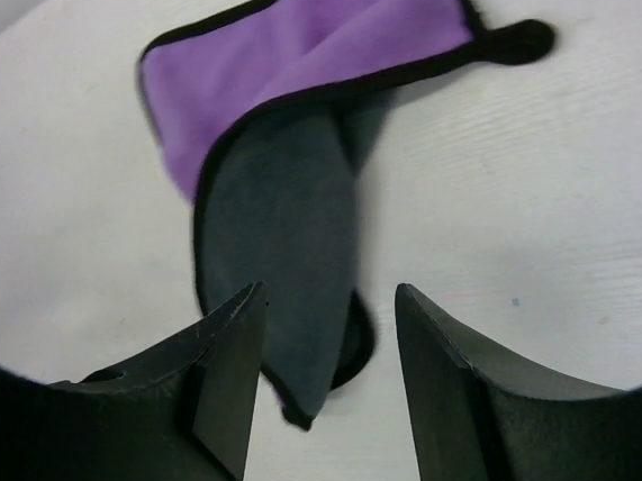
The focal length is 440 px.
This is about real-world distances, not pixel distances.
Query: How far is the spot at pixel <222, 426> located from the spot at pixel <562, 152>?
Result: Close to 0.207 m.
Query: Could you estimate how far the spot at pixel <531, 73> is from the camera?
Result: I'd estimate 0.219 m.
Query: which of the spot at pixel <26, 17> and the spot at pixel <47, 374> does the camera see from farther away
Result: The spot at pixel <47, 374> is further away.
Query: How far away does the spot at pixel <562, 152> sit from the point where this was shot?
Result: 0.218 m from the camera.
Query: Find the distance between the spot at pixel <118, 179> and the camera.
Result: Estimated at 0.350 m.
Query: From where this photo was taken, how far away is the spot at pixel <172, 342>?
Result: Looks like 0.095 m.
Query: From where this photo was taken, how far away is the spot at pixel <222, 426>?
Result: Estimated at 0.093 m.
